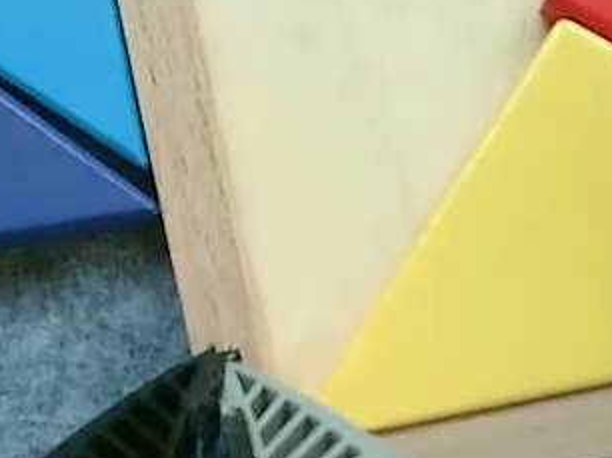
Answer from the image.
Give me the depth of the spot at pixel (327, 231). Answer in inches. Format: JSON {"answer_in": 5.1}
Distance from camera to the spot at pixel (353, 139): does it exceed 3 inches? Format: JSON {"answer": true}
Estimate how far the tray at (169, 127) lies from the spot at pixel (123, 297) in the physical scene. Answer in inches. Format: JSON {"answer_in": 1.1}
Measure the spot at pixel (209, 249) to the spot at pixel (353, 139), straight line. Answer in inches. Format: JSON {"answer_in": 1.0}
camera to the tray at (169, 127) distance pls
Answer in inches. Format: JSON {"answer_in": 5.0}
